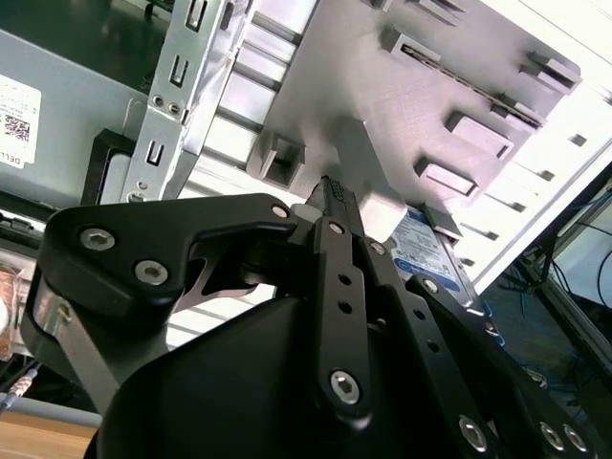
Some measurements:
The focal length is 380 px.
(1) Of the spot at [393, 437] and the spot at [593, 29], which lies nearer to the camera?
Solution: the spot at [393, 437]
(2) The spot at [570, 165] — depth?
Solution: 359 millimetres.
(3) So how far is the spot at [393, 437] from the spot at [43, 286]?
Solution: Straight line: 76 millimetres.
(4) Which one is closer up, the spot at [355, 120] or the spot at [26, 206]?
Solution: The spot at [26, 206] is closer to the camera.
